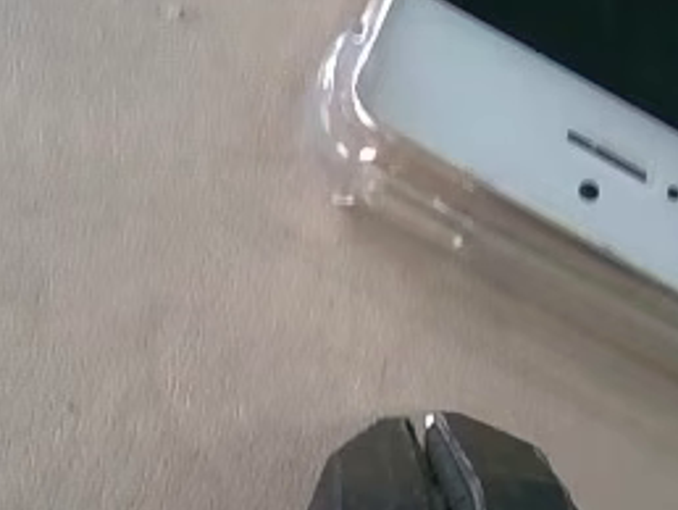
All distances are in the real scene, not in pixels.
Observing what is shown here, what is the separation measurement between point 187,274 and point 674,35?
0.059 metres

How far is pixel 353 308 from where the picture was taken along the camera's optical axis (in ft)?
0.362

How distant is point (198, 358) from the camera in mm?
104

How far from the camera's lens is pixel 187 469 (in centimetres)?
9.9

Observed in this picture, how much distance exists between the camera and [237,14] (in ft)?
0.403

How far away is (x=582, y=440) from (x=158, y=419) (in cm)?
4.4

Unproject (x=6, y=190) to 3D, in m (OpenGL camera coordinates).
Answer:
(-0.035, 0.007, -0.109)

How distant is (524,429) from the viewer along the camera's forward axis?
10.8cm

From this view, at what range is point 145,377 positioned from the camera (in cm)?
10.3

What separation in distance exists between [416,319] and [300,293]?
1.3 cm

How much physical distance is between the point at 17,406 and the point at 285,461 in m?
0.027

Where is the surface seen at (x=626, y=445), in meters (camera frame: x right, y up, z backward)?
(0.031, -0.020, -0.110)

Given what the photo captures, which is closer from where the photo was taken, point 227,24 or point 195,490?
point 195,490

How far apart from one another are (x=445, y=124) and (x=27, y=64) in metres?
0.046

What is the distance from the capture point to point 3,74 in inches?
4.53

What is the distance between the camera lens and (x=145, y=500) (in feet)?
0.317

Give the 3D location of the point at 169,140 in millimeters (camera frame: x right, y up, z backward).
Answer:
(-18, 12, -115)

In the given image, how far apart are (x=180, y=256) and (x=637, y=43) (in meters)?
0.055

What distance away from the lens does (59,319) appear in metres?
0.104
